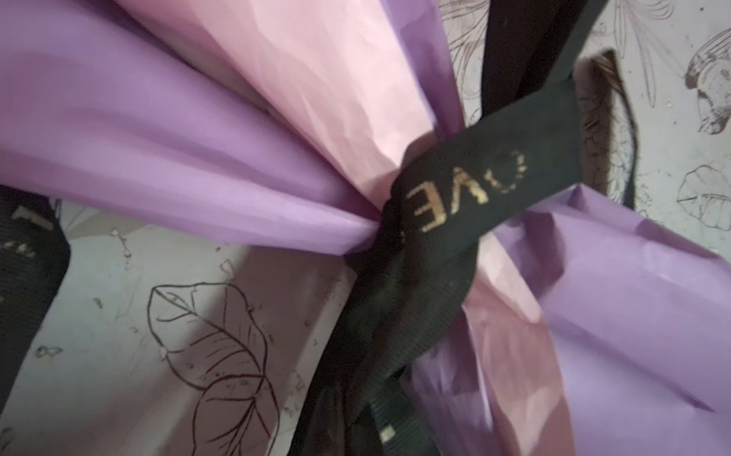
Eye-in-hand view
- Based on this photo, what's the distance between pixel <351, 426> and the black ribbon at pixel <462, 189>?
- 2.0 inches.
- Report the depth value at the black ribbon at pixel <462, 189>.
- 3.4 inches.
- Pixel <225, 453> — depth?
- 4.7 inches.
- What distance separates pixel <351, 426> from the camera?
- 3.2 inches.
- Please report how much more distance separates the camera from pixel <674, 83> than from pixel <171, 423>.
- 4.3 inches.
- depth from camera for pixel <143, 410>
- 4.5 inches.
